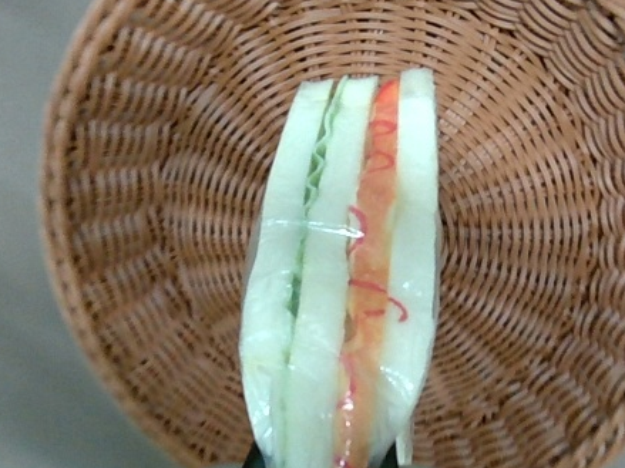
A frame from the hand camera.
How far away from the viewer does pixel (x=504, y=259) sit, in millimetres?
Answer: about 260 millimetres
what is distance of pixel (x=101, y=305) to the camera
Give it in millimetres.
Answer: about 278 millimetres
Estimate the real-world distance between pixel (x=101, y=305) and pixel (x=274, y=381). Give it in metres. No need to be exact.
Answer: about 0.17 metres
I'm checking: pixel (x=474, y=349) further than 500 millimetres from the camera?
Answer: no
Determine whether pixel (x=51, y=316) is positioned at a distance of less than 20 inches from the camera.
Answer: yes
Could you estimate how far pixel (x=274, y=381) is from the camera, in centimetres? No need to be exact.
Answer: about 13 centimetres
